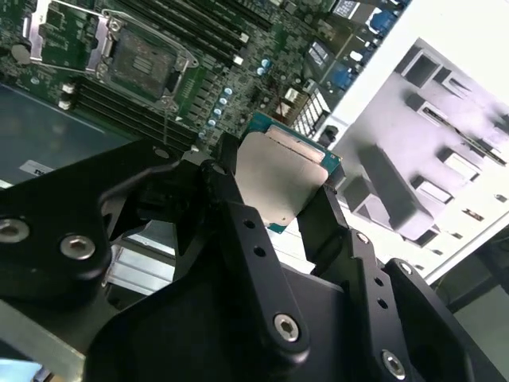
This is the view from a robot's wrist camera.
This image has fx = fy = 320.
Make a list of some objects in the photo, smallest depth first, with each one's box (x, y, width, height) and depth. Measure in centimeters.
1. black RAM slot: [215, 0, 57, 31], 30.4 cm
2. black RAM slot: [138, 0, 97, 55], 30.5 cm
3. black RAM slot: [161, 0, 84, 49], 30.8 cm
4. metal CPU socket: [109, 29, 68, 72], 33.2 cm
5. green motherboard: [0, 0, 335, 153], 33.2 cm
6. black RAM slot: [76, 99, 114, 58], 35.6 cm
7. black RAM slot: [79, 93, 113, 57], 36.3 cm
8. black RAM slot: [80, 92, 116, 54], 36.6 cm
9. black RAM slot: [79, 80, 117, 63], 36.9 cm

